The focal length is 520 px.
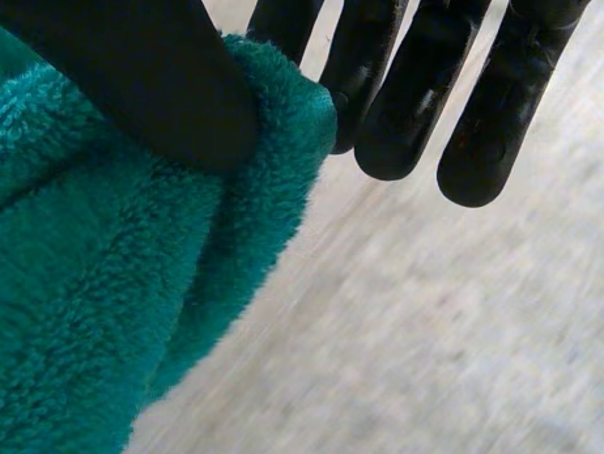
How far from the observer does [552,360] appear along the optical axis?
0.513 metres

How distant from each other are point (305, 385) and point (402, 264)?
0.163m

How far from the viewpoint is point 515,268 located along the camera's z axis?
550mm

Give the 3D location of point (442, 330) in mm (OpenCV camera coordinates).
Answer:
(146, 107, 540)

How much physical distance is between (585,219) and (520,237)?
0.074 meters

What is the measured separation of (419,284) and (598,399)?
19.9 cm

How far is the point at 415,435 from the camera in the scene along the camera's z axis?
0.506m

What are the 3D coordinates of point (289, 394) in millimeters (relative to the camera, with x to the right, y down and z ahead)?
(-12, 170, 538)

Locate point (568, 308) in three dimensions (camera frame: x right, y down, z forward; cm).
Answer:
(27.4, 8.3, 52.9)

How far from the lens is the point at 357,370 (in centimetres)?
53.7

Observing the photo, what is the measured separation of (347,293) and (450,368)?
129 millimetres

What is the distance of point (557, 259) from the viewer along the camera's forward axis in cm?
54.7

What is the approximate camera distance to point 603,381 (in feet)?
1.641

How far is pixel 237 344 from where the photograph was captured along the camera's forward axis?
56.3 centimetres

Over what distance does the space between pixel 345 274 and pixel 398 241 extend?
2.73 inches

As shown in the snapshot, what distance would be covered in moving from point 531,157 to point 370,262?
0.742ft

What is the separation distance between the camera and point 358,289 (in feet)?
1.855

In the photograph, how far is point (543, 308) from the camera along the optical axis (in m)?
0.532
